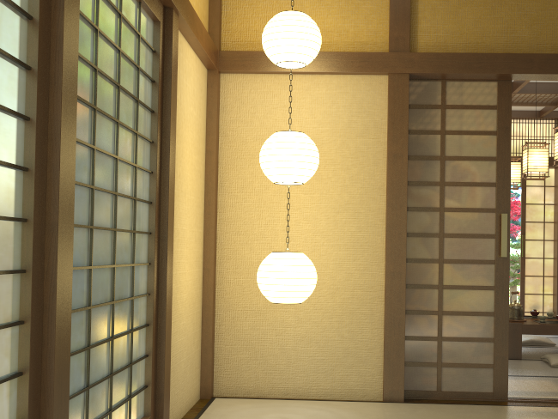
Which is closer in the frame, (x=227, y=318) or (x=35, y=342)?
(x=35, y=342)

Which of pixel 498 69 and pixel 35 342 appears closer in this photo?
pixel 35 342

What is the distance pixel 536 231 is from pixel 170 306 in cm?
771

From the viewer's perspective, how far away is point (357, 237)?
17.0 ft

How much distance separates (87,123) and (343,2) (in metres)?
2.94

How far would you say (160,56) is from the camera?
12.6ft

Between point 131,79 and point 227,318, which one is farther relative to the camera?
point 227,318

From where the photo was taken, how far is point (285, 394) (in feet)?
17.0

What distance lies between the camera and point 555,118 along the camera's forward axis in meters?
10.4

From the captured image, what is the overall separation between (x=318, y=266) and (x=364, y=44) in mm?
1564

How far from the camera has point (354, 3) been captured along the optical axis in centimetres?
529

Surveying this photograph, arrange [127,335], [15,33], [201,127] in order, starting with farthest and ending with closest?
[201,127] > [127,335] > [15,33]

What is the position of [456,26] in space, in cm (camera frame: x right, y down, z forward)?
(122, -126, 523)

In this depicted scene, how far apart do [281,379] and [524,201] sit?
642 centimetres

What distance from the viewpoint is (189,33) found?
173 inches

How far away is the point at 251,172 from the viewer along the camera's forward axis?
5275mm

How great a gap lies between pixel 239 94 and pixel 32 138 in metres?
3.12

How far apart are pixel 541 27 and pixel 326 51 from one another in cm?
147

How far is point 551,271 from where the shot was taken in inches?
409

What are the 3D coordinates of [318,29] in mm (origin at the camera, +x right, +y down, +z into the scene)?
(233, -1066, 4551)

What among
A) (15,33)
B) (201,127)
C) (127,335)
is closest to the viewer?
(15,33)

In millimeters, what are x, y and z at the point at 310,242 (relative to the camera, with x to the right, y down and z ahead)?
(216, 227, 5218)

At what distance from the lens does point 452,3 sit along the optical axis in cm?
524
